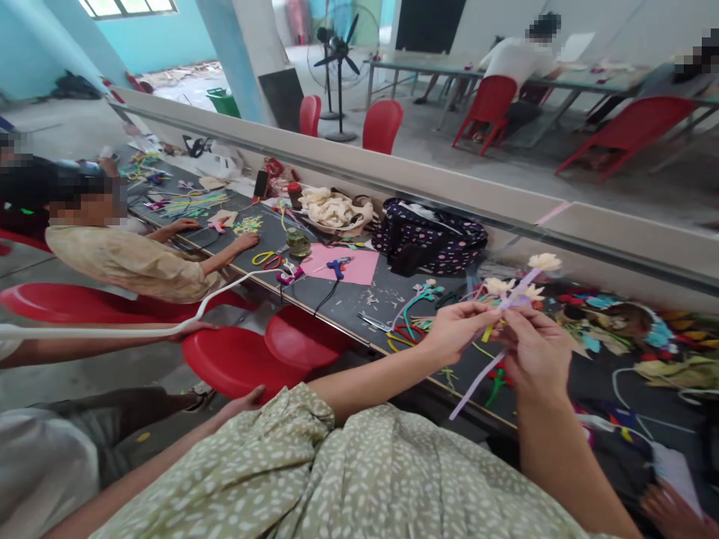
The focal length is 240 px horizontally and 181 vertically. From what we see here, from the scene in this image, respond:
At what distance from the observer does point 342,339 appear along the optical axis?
1.10 meters

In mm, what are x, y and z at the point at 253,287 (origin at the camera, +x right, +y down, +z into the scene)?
(-728, 164, 1565)

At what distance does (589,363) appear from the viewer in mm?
814

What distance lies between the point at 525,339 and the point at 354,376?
0.22 meters

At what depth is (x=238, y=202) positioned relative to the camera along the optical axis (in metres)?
1.21

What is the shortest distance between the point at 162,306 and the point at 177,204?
0.69m

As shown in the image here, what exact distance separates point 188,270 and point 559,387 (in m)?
1.02

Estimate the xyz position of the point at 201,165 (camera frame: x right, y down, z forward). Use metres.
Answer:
(-0.850, -0.739, 1.204)

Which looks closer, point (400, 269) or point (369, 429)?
point (369, 429)

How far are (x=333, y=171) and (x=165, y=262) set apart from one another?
30.61 inches

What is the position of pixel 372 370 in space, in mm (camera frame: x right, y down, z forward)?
(16, 179, 317)

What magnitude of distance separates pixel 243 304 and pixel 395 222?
1.25m

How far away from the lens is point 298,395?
0.982ft

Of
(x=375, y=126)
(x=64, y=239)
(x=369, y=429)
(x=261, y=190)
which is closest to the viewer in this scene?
(x=369, y=429)

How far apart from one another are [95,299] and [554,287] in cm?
181.5

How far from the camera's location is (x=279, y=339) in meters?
1.01

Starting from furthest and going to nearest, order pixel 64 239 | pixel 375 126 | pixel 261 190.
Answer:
1. pixel 375 126
2. pixel 261 190
3. pixel 64 239

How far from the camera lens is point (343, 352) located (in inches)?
43.24

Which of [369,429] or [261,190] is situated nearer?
[369,429]

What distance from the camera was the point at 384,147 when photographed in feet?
6.22

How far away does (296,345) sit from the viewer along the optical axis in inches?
39.96

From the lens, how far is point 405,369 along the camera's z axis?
1.030 ft

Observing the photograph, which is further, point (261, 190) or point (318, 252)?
point (261, 190)
